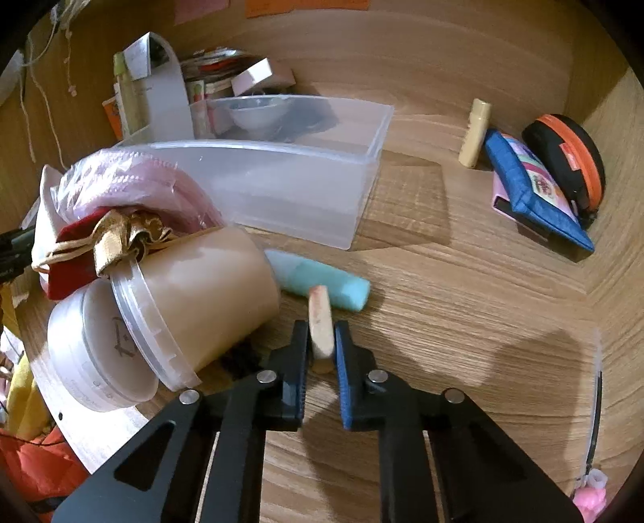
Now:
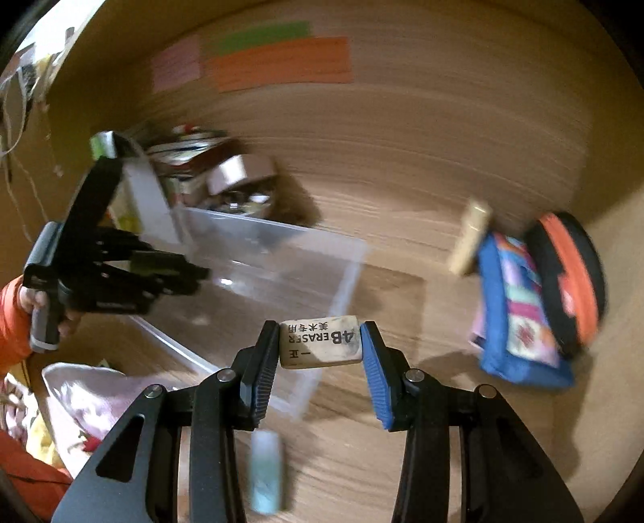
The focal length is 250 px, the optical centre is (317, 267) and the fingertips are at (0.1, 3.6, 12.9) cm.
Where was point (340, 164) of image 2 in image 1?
[358, 73]
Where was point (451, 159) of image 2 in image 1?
[455, 71]
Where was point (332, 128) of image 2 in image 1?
[351, 44]
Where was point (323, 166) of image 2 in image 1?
[341, 75]
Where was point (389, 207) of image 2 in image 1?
[402, 110]
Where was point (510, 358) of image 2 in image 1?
[537, 198]
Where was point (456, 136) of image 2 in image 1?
[459, 53]
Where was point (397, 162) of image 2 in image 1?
[409, 72]
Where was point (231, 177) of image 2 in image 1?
[256, 77]
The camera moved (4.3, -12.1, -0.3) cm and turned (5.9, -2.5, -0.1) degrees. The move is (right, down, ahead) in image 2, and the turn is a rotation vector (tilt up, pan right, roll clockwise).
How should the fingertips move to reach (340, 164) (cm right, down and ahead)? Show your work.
Same point in image 1: (358, 73)
Lens distortion: too large to triangulate
Depth by eye ~ 31.1 cm
Right of the camera ~ 3.0 cm
Down from the camera ~ -13.8 cm
Offset = (right, down, depth) - fingertips = (3.0, -13.8, 31.1) - (0.1, 3.6, 12.9) = (2.9, -17.4, 18.2) cm
If I closed now, would that point be between the fingertips? no
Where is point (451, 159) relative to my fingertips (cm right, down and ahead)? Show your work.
Same point in image 1: (455, 71)
Lens distortion: too large to triangulate
Depth by eye ~ 24.6 cm
Right of the camera ~ 15.9 cm
Down from the camera ~ -12.9 cm
Offset = (right, down, depth) - fingertips = (15.9, -12.9, 24.6) - (0.1, 3.6, 12.9) = (15.8, -16.5, 11.7) cm
If I closed now, would that point be between the fingertips? no
